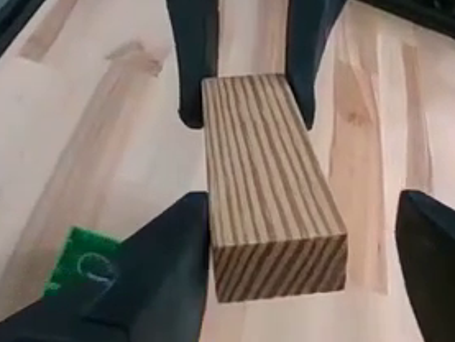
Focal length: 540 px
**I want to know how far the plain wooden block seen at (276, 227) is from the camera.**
The depth is 0.093 m.

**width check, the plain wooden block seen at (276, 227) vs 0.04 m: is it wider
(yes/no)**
No

